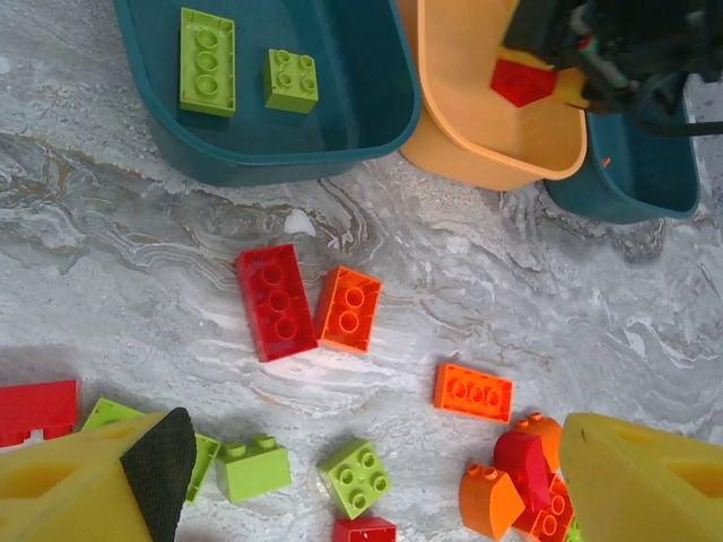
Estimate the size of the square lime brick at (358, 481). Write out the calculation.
Actual size ~ 3.5 cm
Opposite edges: (337, 451), (373, 502)
Size in the image = sqrt((373 - 337)**2 + (502 - 451)**2) = 62 px
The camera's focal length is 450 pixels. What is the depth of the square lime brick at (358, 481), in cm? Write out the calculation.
Depth = focal length * actual size / size in the image = 450 * 3.5 / 62 = 25.4 cm
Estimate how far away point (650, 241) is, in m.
0.490
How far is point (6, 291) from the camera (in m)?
0.213
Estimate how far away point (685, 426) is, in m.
0.452
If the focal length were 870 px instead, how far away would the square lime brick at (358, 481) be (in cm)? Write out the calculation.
Depth = focal length * actual size / size in the image = 870 * 3.5 / 62 = 49.1 cm
